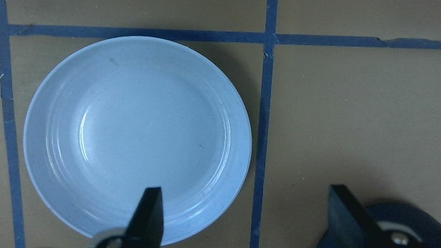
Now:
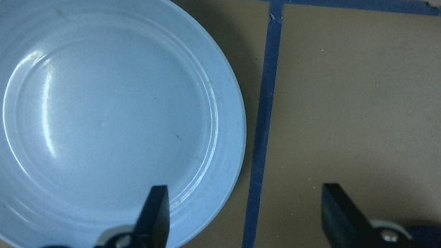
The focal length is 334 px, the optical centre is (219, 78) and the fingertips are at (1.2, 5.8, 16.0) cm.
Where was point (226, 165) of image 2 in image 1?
[237, 165]
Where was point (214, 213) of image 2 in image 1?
[230, 201]
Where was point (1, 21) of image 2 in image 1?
[71, 69]
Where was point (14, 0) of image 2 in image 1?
[82, 55]
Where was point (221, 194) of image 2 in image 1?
[235, 186]
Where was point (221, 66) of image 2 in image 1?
[231, 92]
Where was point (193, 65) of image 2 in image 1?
[210, 92]
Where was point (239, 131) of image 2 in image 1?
[246, 139]
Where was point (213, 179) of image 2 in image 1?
[228, 175]
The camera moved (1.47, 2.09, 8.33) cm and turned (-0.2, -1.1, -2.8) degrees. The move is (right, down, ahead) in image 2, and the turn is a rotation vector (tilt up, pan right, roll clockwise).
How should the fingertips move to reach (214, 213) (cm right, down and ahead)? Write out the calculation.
Match in image 1: (230, 201)
Lens distortion: small, but the parallax is too slight for a reliable depth
Estimated depth ≈ 22.9 cm
Right of the camera = (x − centre x) × depth ÷ focal length = (214 − 219) × 22.9 ÷ 334 = -0.3 cm
Down from the camera = (y − centre y) × depth ÷ focal length = (213 − 78) × 22.9 ÷ 334 = 9.3 cm
From the fingertips = (right, down, depth) − fingertips = (-0.3, 9.3, 22.9) − (1.2, 5.8, 16.0) = (-1.5, 3.5, 6.9) cm
Would closing now pinch that exact spot? no
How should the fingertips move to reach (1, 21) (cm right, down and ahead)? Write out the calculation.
Match in image 1: (71, 69)
Lens distortion: small
Corrected for the turn = (71, 69) rotated by (0.2, 1.1, 2.8) degrees = (79, 61)
Disparity in x = 79 − 1 = 78 px
Pixels from centre = 79 − 219 = -140 px
Depth = (focal length × move right − pixels from centre × move ahead) ÷ disparity = (334 × 1.47 − (-140) × 8.33) ÷ 78 = (490.98 − (-1166.2)) ÷ 78 = 1657.18 ÷ 78 = 21.2 cm
Right of the camera = (x − centre x) × depth ÷ focal length = (1 − 219) × 21.2 ÷ 334 = -13.8 cm
Down from the camera = (y − centre y) × depth ÷ focal length = (21 − 78) × 21.2 ÷ 334 = -3.6 cm
From the fingertips = (right, down, depth) − fingertips = (-13.8, -3.6, 21.2) − (1.2, 5.8, 16.0) = (-15.0, -9.4, 5.2) cm
Would closing now pinch that exact spot? no
